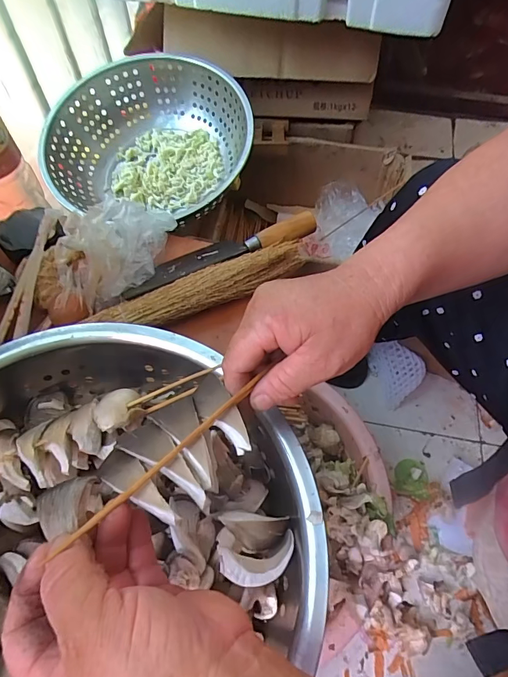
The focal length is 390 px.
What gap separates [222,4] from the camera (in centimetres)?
67.1

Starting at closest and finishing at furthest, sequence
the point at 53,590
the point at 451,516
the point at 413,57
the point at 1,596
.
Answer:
the point at 53,590 → the point at 1,596 → the point at 451,516 → the point at 413,57

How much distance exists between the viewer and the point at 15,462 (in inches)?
12.09

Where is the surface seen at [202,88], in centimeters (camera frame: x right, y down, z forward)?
(-8.9, -43.3, 68.3)

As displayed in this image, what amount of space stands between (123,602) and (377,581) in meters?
0.385

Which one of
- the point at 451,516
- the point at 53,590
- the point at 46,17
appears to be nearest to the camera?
the point at 53,590

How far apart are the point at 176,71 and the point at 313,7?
24.4 cm

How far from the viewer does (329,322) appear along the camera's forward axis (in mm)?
239

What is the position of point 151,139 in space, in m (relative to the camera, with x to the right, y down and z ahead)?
(-0.187, -0.362, 0.718)

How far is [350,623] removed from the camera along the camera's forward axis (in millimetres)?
437

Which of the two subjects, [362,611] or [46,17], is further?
[46,17]

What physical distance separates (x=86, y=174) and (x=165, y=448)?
2.018ft

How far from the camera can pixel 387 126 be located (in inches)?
45.17

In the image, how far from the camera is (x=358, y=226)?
0.810 m

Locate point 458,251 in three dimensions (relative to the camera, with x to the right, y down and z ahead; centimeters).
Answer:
(13.9, -6.0, 26.9)

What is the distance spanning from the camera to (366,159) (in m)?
0.791

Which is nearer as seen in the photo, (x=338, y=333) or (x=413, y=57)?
(x=338, y=333)

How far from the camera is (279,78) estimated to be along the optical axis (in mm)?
718

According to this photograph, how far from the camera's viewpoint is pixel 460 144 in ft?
3.756

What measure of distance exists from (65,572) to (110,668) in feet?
0.144

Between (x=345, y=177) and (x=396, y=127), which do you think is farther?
(x=396, y=127)

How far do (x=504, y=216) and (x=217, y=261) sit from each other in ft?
1.046

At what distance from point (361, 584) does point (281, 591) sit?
0.202 m
